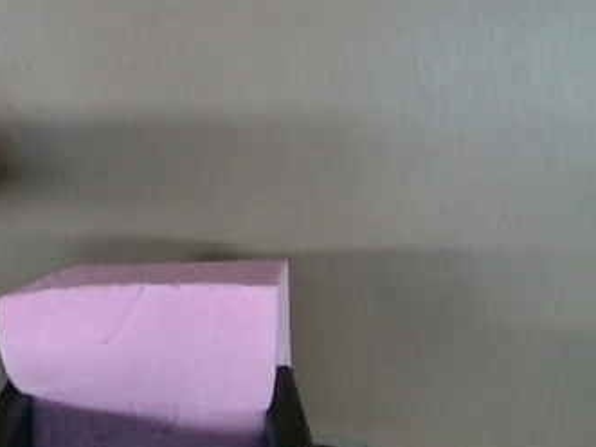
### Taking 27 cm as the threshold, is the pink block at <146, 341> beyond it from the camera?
No

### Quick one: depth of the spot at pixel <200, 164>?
23.3 cm

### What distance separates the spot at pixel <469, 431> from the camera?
24.4 cm

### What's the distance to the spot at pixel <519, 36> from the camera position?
22.5 cm

